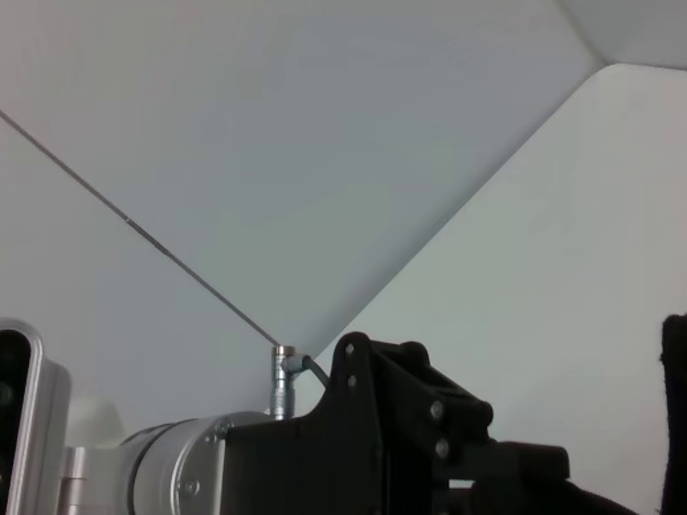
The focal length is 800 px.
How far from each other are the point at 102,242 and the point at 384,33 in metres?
0.289

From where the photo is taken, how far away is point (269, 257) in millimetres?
698

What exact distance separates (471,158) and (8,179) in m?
0.395

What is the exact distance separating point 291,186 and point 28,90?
0.217 m

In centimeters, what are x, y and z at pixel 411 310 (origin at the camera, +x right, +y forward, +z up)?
(5.9, 70.0, -4.6)

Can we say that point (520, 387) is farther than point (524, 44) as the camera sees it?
No

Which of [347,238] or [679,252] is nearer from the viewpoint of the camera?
[679,252]

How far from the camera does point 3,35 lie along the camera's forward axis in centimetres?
57.4

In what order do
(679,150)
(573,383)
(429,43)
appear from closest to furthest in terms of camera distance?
(573,383) → (679,150) → (429,43)

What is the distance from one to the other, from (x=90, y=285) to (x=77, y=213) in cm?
6.0

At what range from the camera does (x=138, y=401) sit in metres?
0.694

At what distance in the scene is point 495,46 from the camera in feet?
2.347

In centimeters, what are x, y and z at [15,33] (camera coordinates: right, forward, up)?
(-23.3, 57.6, 15.9)

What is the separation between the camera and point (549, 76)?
744 mm

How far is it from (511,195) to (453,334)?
0.502ft

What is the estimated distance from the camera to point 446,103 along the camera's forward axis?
716mm

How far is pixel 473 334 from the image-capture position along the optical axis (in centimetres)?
62.0

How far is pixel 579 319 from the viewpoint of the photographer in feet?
1.804

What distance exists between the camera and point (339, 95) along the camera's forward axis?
0.677m

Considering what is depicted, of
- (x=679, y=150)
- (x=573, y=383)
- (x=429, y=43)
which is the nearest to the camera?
(x=573, y=383)

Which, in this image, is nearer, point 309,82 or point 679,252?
point 679,252

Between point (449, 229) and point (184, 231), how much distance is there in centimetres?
24.5

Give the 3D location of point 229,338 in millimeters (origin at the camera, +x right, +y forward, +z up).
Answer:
(-100, 707, -71)
